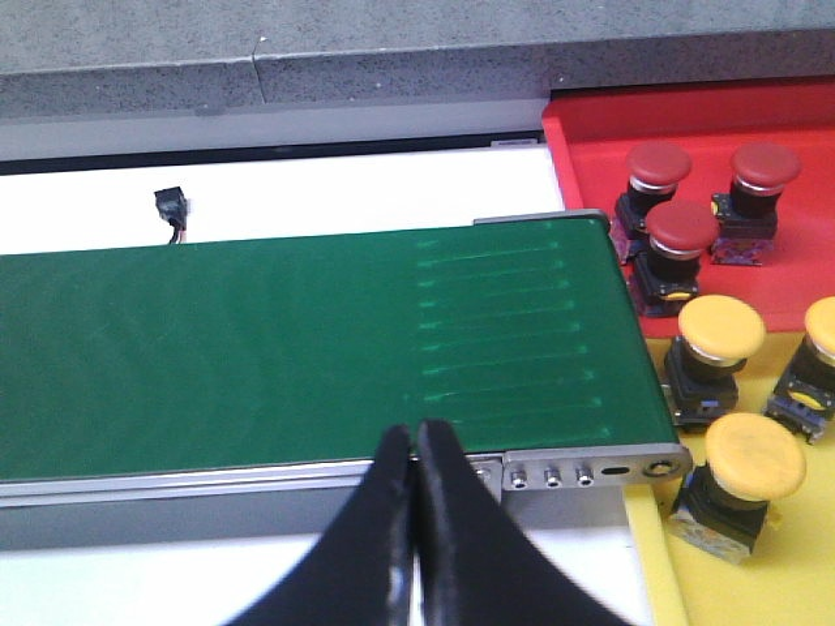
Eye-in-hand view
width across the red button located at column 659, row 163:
3.6 centimetres
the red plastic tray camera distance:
52.3 centimetres
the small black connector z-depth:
49.8 centimetres
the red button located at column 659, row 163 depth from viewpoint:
39.2 centimetres
